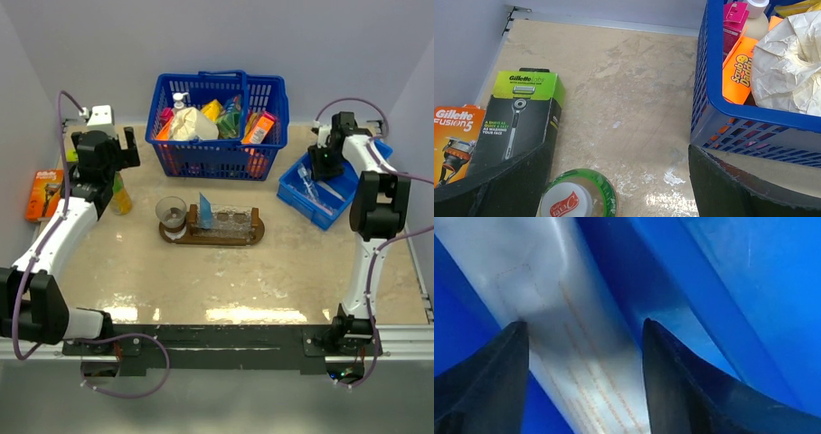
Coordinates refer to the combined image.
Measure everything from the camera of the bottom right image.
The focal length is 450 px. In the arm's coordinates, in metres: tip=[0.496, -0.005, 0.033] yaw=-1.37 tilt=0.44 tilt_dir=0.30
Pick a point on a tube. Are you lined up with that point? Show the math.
Tube: at (522, 256)
Spot straight below the gripper: (584, 328)
Error right in the image ≈ -0.018 m
Error up in the image ≈ 0.029 m
Image right, in the arm's axes = (cos(yaw), sin(yaw)) = (cos(-1.37), sin(-1.37)) = (0.199, -0.980)
Image up, in the arm's axes = (-sin(yaw), cos(yaw)) = (0.980, 0.199)
Move = error right × image right + error up × image up = -0.018 × (0.199, -0.980) + 0.029 × (0.980, 0.199) = (0.025, 0.023) m
Goal = tip + move = (0.496, -0.005) + (0.025, 0.023) = (0.521, 0.018) m
Distance to move = √(0.025² + 0.023²) = 0.034 m
Lined up (within 0.02 m)? 0.034 ≥ 0.02, so no
